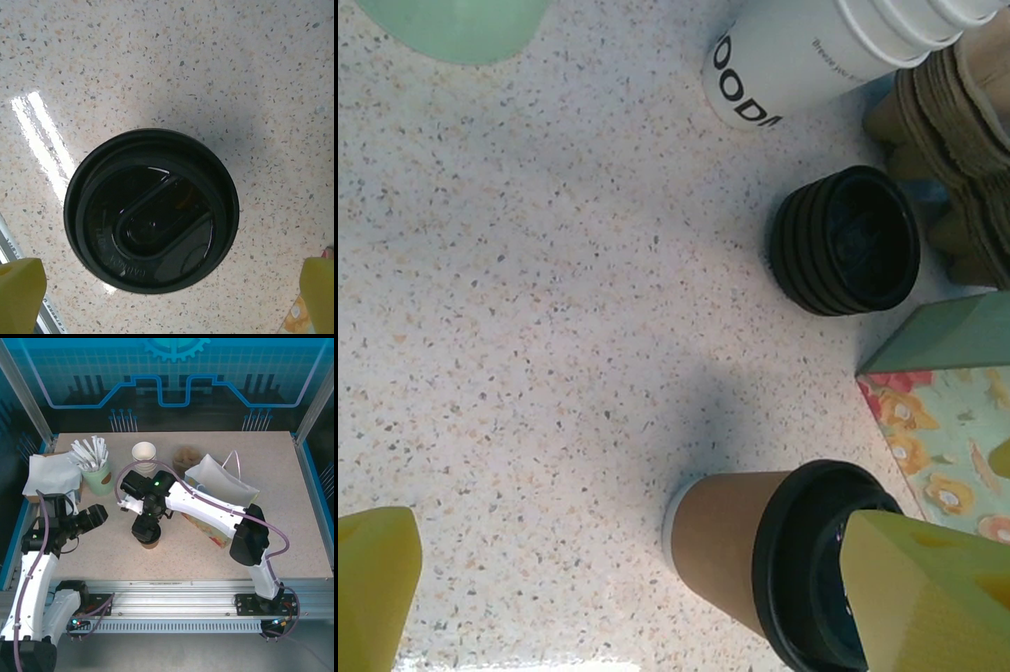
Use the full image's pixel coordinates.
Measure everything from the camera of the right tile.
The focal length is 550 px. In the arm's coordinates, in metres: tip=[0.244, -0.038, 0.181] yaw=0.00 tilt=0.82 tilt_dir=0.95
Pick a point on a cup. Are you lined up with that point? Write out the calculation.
Cup: pixel (740, 539)
Spot straight below the gripper: (424, 469)
Error right in the picture ≈ 0.117 m
Error up in the picture ≈ -0.028 m
Picture right, in the arm's axes = (cos(yaw), sin(yaw)) = (cos(0.00), sin(0.00)) = (1.000, 0.000)
Picture up, in the arm's axes = (-sin(yaw), cos(yaw)) = (0.000, 1.000)
Move = error right · picture right + error up · picture up = 0.117 · (1.000, 0.000) + (-0.028) · (0.000, 1.000) = (0.117, -0.028) m
Goal = tip + move = (0.244, -0.038) + (0.117, -0.028) = (0.361, -0.066) m
Distance to move = √(0.117² + (-0.028)²) = 0.120 m
Lined up (within 0.02 m)? 0.120 ≥ 0.02, so no
